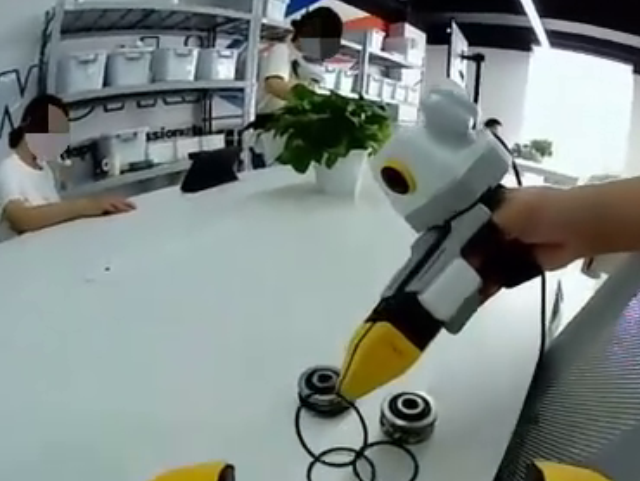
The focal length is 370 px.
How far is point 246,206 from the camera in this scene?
879 millimetres

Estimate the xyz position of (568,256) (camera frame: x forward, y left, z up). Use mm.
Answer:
(215, -173, -6)

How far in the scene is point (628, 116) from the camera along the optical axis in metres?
3.78

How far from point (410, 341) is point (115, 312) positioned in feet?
1.26

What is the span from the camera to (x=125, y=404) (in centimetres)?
26.0

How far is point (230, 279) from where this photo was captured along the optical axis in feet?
1.60

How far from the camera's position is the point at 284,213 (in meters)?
0.81

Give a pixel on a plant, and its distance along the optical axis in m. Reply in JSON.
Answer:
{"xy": [315, 132], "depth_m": 0.929}

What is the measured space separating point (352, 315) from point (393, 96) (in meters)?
4.44

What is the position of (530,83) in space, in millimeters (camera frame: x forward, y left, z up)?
(4698, -3097, 2635)

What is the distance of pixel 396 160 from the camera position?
0.22 m

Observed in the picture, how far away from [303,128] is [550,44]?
561.1 centimetres

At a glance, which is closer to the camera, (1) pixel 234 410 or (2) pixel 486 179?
(2) pixel 486 179

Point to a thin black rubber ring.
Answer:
(329, 428)

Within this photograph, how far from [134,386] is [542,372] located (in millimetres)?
391

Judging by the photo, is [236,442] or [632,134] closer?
[236,442]

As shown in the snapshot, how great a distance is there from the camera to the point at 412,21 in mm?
4764

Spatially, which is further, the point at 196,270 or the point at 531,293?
the point at 196,270

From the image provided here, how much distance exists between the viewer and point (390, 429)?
22.7 centimetres
